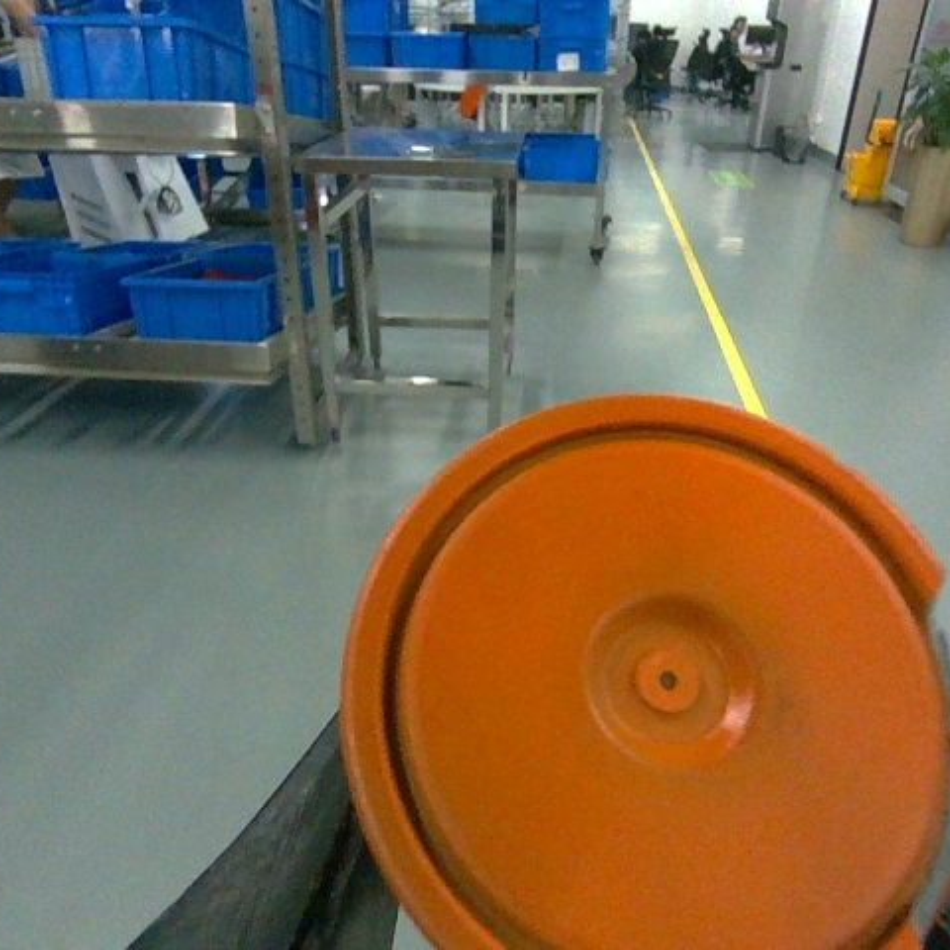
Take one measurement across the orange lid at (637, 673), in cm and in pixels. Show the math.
Actual span ~ 5.0 cm
Edges: (345, 673), (939, 673)
Apparent span = 939 - 345 = 594 px
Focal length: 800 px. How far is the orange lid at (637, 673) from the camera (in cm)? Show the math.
Depth = focal length * actual span / apparent span = 800 * 5.0 / 594 = 6.7 cm
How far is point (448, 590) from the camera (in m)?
0.067
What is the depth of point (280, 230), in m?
1.912
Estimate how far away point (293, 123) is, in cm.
201.9
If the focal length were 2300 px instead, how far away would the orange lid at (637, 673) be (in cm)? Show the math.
Depth = focal length * actual span / apparent span = 2300 * 5.0 / 594 = 19.4 cm
